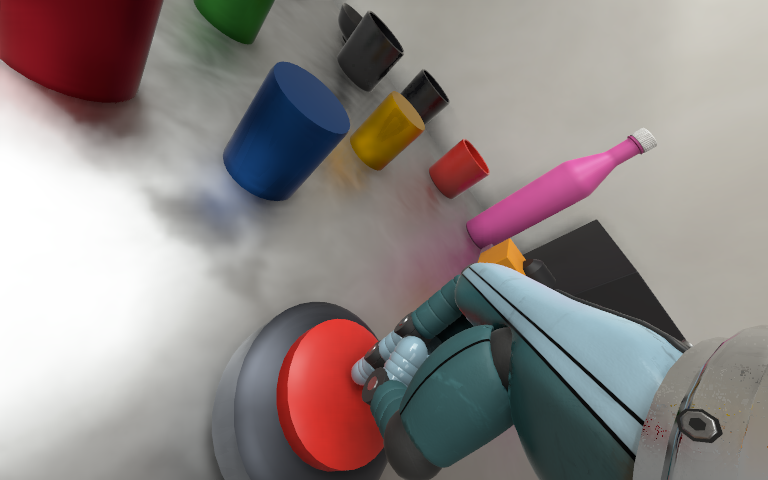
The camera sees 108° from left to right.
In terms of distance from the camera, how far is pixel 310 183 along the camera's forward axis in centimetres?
29.1

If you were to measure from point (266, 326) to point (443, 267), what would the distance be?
303 mm

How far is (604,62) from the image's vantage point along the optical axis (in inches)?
21.61

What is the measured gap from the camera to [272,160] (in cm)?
20.8

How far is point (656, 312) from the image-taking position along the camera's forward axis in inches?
15.59

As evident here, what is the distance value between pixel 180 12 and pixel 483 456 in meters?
0.53

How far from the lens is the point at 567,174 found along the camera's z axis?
0.45m

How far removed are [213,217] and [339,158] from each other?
0.19m

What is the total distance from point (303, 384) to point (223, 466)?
4.8 cm

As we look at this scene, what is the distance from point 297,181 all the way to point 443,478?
26.6 centimetres

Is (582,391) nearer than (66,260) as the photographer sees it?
Yes

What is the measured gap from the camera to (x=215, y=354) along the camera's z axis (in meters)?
0.16

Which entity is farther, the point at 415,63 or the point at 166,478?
the point at 415,63

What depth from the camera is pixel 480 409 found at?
0.07 m

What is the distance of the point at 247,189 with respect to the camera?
0.23 m

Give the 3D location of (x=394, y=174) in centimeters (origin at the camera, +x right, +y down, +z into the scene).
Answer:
(1.7, -10.5, 45.1)

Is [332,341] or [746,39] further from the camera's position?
[746,39]

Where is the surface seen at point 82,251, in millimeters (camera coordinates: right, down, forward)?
(-149, 6, 140)

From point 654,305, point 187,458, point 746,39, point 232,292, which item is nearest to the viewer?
point 187,458

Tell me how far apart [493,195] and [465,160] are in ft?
0.79

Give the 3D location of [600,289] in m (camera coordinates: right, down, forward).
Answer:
(0.319, 0.073, 0.416)

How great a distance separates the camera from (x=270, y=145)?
7.89 inches

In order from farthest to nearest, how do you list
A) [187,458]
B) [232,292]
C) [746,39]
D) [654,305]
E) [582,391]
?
[746,39] → [654,305] → [232,292] → [187,458] → [582,391]
